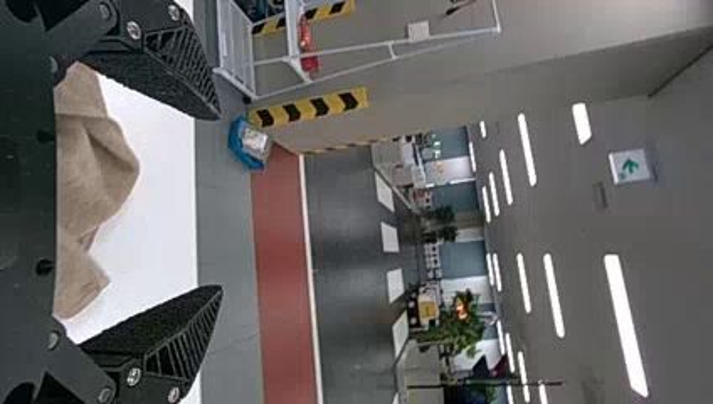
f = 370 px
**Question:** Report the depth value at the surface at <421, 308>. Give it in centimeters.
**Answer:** 842.9 cm or so.

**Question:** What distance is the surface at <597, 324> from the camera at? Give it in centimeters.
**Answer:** 411.5 cm or so.

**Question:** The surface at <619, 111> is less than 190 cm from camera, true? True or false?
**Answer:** false

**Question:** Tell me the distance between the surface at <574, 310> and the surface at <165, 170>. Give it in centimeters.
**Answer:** ~561.4 cm

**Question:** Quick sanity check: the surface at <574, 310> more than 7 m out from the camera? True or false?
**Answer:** false

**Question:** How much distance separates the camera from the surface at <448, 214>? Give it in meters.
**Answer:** I'd estimate 14.168 m.

